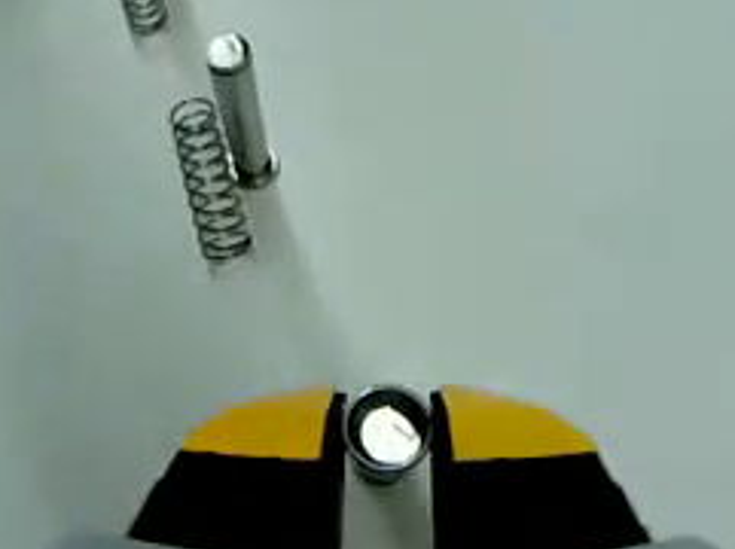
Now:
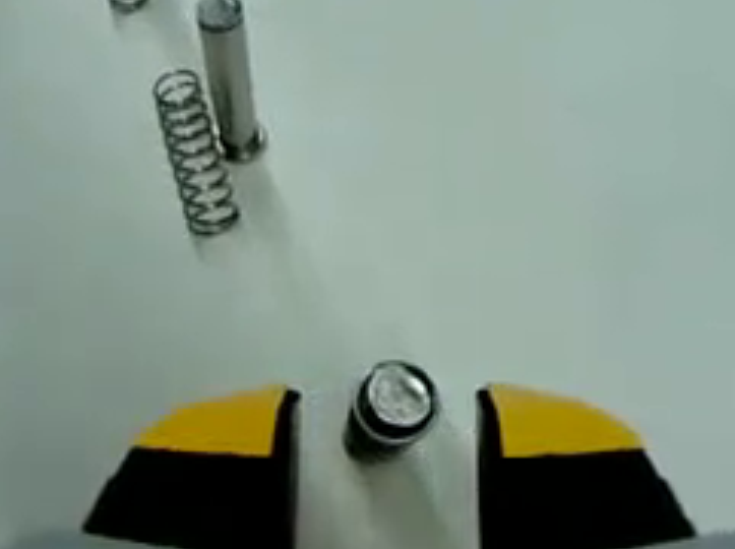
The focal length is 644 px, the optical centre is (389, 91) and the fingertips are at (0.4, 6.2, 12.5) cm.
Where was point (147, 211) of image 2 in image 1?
[164, 235]
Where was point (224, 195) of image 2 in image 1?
[236, 222]
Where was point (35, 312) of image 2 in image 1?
[61, 331]
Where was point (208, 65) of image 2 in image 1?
[220, 98]
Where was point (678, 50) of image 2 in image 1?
[689, 73]
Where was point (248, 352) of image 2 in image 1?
[262, 372]
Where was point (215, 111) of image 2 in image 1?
[228, 140]
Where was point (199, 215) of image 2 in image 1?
[213, 240]
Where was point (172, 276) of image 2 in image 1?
[188, 299]
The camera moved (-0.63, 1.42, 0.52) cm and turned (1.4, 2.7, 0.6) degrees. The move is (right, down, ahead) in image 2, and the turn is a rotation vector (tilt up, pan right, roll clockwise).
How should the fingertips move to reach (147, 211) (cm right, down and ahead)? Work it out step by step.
Match in image 1: (164, 235)
Lens distortion: large, but it mostly cancels out here
Corrected for the turn = (164, 235) rotated by (-1.4, -2.7, -0.6) degrees = (130, 257)
Disparity in y = 257 − 211 = 46 px
Pixels from centre = 257 − 91 = 166 px
Depth = (focal length × move down − pixels from centre × move ahead) / disparity = (644 × 1.42 − 166 × 0.52) / 46 = (914.48 − 86.32) / 46 = 828.16 / 46 = 18.0 cm
Right of the camera ≈ -7.2 cm
Down from the camera ≈ 3.6 cm
From the fingertips = (right, down, depth) − fingertips = (-7.2, 3.6, 18.0) − (0.4, 6.2, 12.5) = (-7.6, -2.6, 5.5) cm
Is that point where the fingertips would close? no
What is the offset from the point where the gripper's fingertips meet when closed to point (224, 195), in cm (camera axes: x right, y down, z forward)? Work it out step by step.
Match in image 1: (236, 222)
Lens distortion: small
Corrected for the turn = (236, 222) rotated by (-1.4, -2.7, -0.6) degrees = (204, 242)
Disparity in y = 242 − 195 = 47 px
Pixels from centre = 242 − 91 = 151 px
Depth = (focal length × move down − pixels from centre × move ahead) / disparity = (644 × 1.42 − 151 × 0.52) / 47 = (914.48 − 78.52) / 47 = 835.96 / 47 = 17.8 cm
Right of the camera ≈ -4.7 cm
Down from the camera ≈ 3.0 cm
From the fingertips = (right, down, depth) − fingertips = (-4.7, 3.0, 17.8) − (0.4, 6.2, 12.5) = (-5.1, -3.2, 5.3) cm
Is that point where the fingertips would close? no
